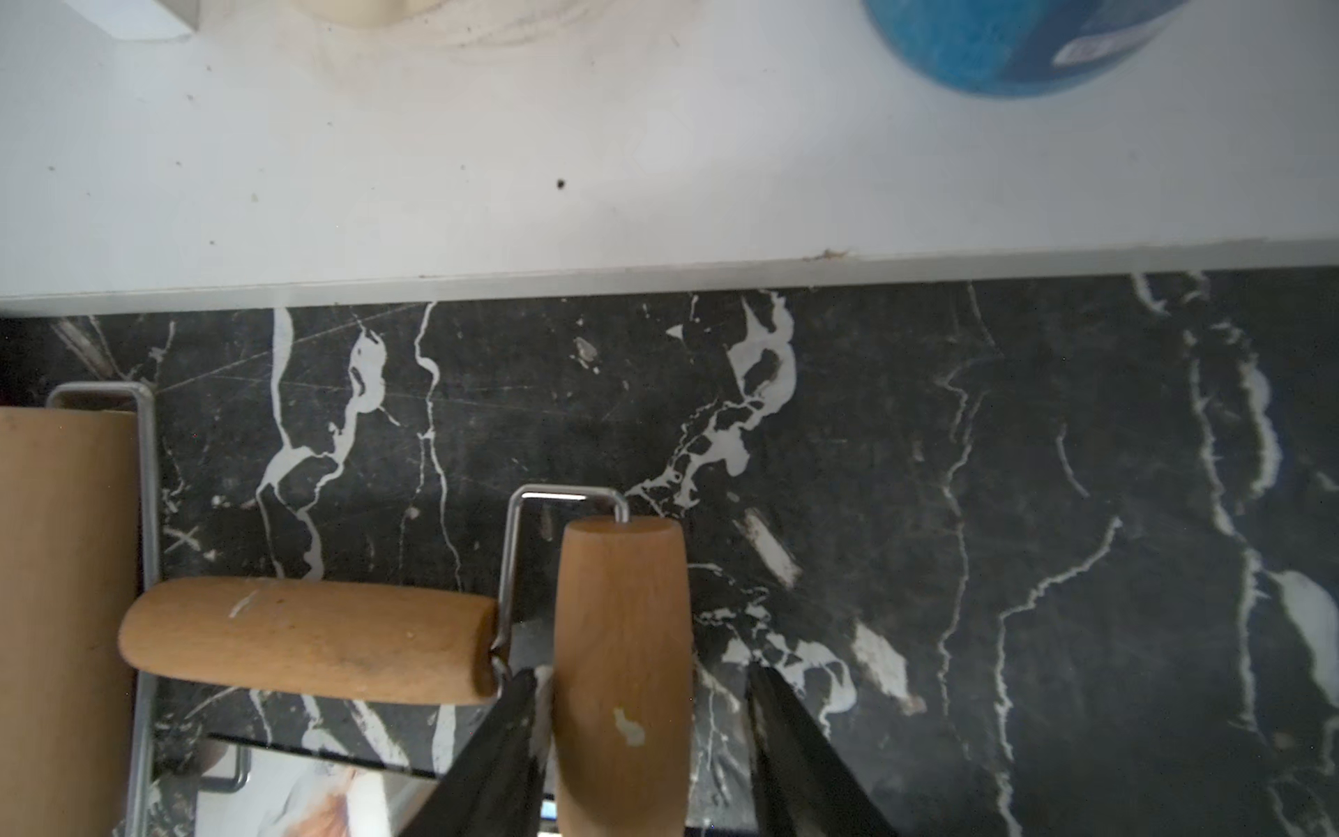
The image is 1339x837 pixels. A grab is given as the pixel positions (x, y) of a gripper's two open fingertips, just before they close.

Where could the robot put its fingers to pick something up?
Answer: [[338, 523], [338, 711]]

